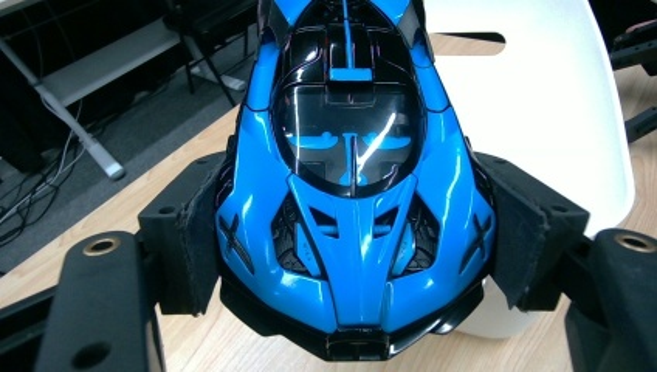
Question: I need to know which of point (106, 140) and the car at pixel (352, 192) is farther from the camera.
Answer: point (106, 140)

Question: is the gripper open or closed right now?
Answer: partly open, closed around the toy

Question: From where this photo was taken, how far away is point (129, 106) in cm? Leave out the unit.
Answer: 194.6

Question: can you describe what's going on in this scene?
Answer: a blue and black toy sports car is held between two black gripper fingers above a light wooden table. a white plastic item sits on the table behind it. in the background there's a dark floor with some cables and a table leg.

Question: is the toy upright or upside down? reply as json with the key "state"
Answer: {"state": "upright"}

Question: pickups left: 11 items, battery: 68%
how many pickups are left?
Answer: there are 11 items left to pick up.

